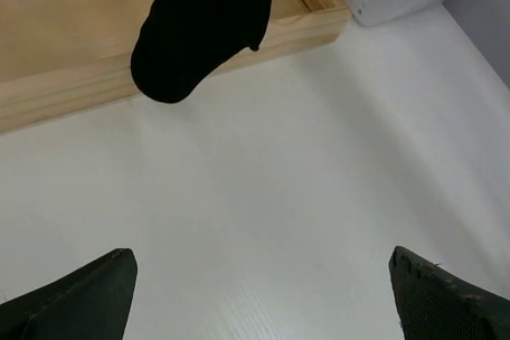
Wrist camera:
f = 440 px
Query: Give the straight-line distance between the sock at column 210, row 9 and the tool tip. I need it in mm. Answer in a sentence.
Result: Distance from the claw tips to the sock at column 210, row 9 is estimated at 214 mm.
